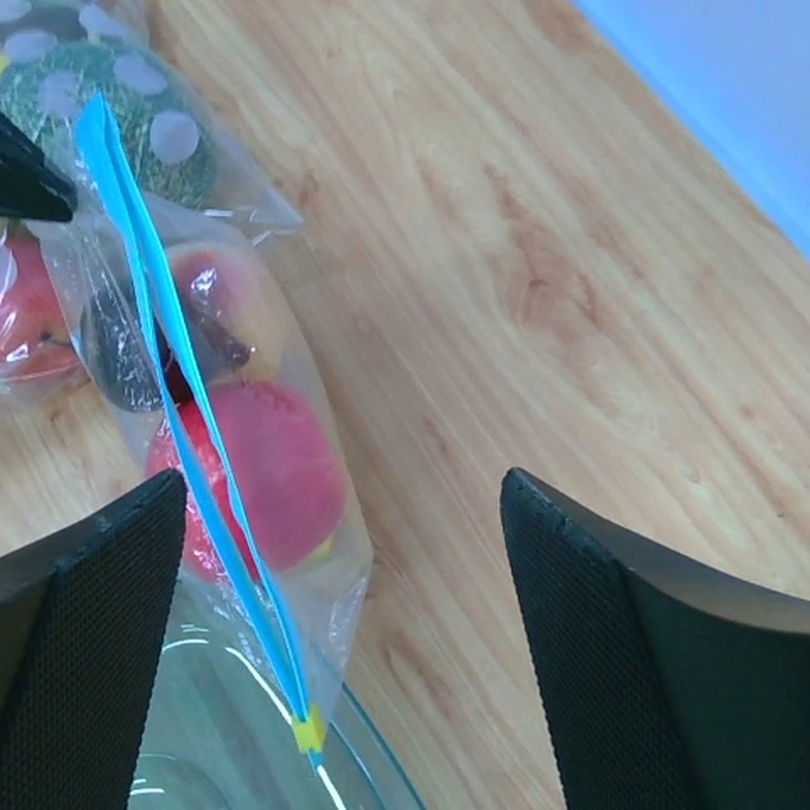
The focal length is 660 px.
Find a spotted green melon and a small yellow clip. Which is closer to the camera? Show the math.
Spotted green melon: pixel (46, 88), depth ≈ 30.5 cm
Small yellow clip: pixel (309, 729), depth ≈ 21.9 cm
Comparison: 21.9 < 30.5
Closer to the camera: small yellow clip
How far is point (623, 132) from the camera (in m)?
0.43
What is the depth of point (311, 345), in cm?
39.5
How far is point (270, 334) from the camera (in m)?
0.26
